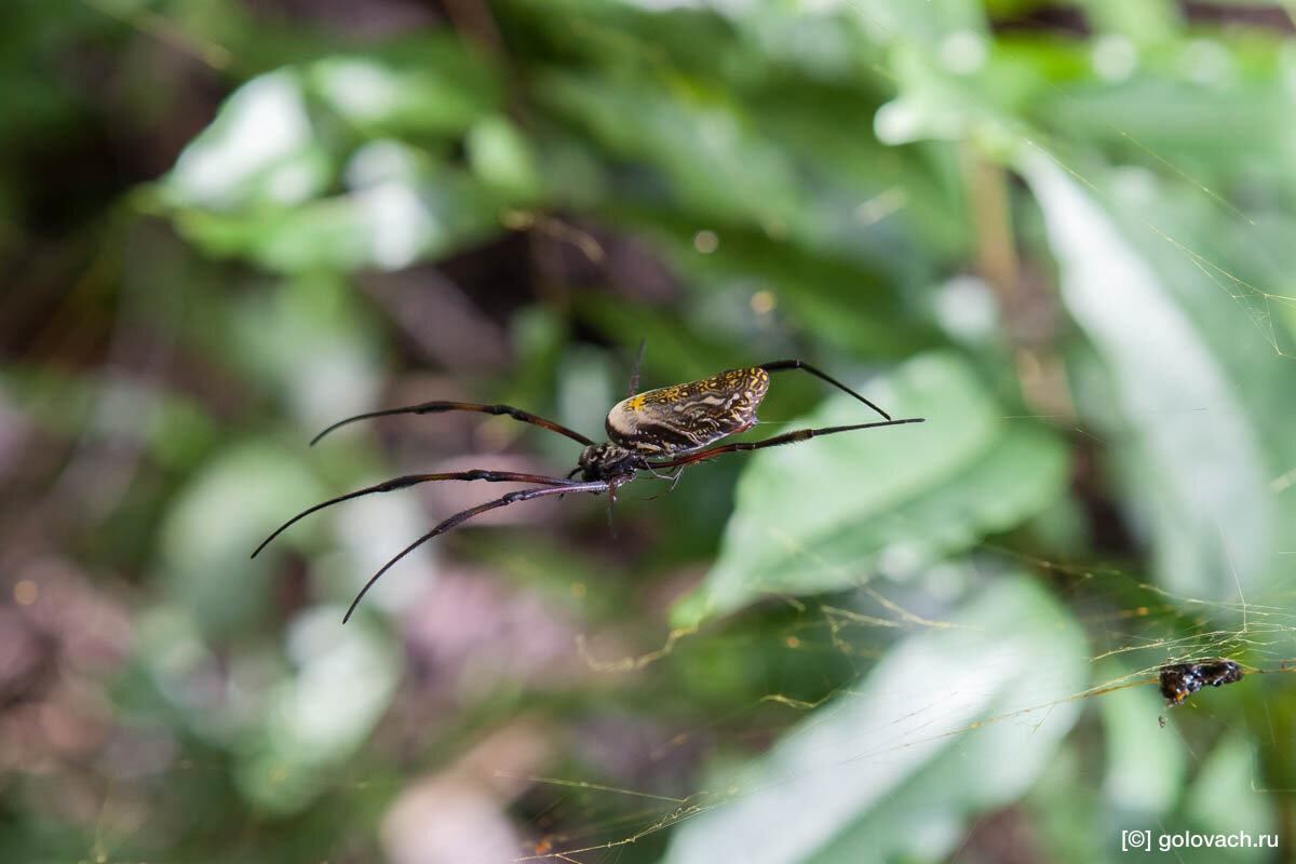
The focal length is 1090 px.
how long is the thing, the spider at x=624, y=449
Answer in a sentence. At its longest, the spider at x=624, y=449 measures roughly 10.0 centimeters.
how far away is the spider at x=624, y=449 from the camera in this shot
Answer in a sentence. The estimated depth of the spider at x=624, y=449 from the camera is 16.0 centimeters.
